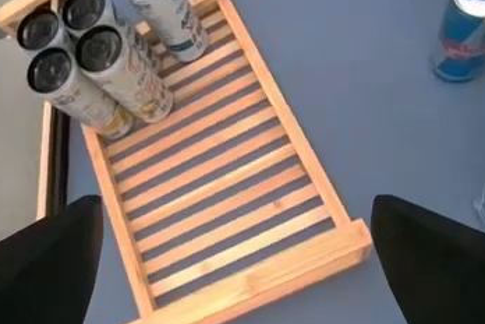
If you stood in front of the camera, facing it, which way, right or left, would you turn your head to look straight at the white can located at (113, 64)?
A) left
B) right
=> B) right
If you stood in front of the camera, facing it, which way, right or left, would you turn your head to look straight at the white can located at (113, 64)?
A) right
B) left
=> A) right
